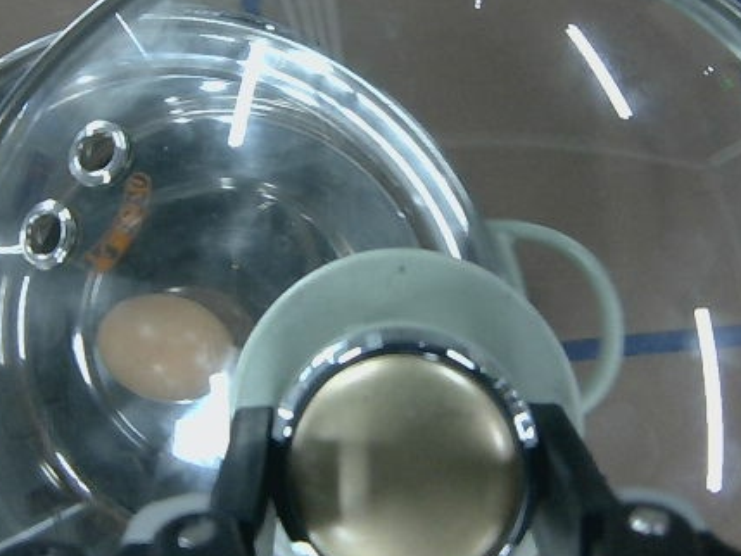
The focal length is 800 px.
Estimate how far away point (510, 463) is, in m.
0.132
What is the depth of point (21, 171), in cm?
21.7
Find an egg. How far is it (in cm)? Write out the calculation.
Location: (163, 342)
Edge pixels: (131, 391), (191, 301)
Apparent size = sqrt((191 - 131)**2 + (391 - 301)**2) = 108 px
Actual size ~ 3.4 cm
Distance = focal length * actual size / apparent size = 800 * 3.4 / 108 = 25.2 cm
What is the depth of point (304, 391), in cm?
14.0
